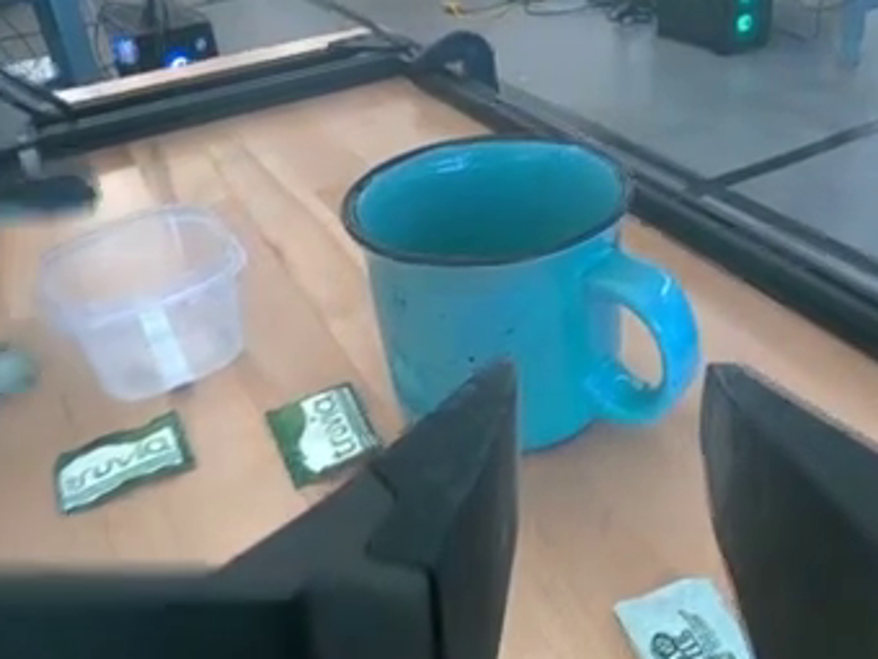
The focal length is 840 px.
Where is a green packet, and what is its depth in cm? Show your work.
Position in the image: (321, 425)
Opposite edges: (279, 452), (365, 415)
Span in the image = √((365 - 279)² + (452 - 415)²) = 94 px
True span ≈ 3.7 cm
Distance from the camera = focal length · true span / span in the image = 840 · 3.7 / 94 = 33.1 cm
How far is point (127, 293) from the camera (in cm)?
39.7
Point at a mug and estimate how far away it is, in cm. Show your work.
Position in the image: (481, 218)
Opposite edges: (479, 139), (569, 438)
Span in the image = √((569 - 479)² + (438 - 139)²) = 312 px
True span ≈ 13.6 cm
Distance from the camera = focal length · true span / span in the image = 840 · 13.6 / 312 = 36.6 cm
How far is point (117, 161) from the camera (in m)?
0.645
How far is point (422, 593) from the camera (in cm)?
5.6
